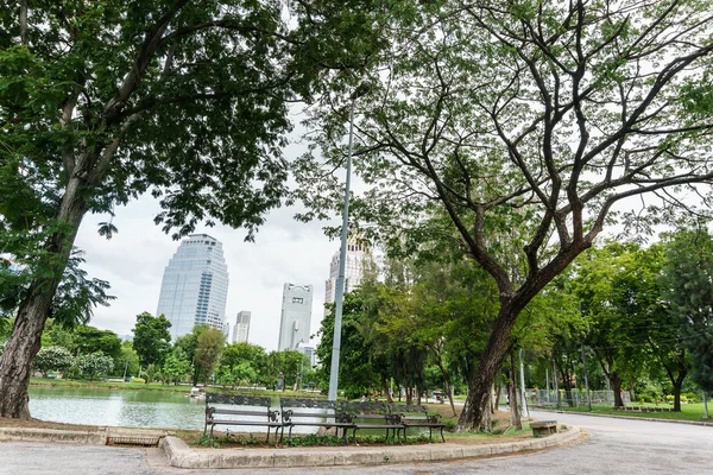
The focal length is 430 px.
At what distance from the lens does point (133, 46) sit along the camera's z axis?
35.9 ft

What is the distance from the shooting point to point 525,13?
8.45m

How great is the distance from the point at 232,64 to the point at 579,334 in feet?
106

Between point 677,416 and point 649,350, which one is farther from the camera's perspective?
point 649,350

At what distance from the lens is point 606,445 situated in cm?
1088

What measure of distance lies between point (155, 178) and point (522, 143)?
12.1m

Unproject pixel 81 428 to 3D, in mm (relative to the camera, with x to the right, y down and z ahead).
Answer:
(-5488, 3805, 8609)

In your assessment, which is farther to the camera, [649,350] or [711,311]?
[649,350]

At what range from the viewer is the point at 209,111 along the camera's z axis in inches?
481

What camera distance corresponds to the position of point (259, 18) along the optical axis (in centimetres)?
1142

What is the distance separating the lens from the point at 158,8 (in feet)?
32.9

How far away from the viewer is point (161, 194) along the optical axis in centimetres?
1448

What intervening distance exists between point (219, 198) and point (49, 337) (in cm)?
5482

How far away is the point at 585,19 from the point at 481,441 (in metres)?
9.86

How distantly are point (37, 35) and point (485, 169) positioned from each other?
14.4 metres

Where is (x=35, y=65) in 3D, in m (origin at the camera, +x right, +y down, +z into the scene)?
(-6.31, -3.37, 8.48)

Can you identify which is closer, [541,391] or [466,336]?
[466,336]

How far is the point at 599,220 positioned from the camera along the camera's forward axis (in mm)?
11773

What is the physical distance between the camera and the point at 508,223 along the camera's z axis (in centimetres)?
1581

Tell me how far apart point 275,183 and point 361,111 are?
3836 millimetres

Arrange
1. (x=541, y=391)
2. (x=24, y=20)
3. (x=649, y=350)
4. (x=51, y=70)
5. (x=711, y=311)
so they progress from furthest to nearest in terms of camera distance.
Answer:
1. (x=541, y=391)
2. (x=649, y=350)
3. (x=711, y=311)
4. (x=24, y=20)
5. (x=51, y=70)

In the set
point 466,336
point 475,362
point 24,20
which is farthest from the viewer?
point 475,362

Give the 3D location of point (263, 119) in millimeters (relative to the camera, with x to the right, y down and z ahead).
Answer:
(-2913, -3692, 13477)
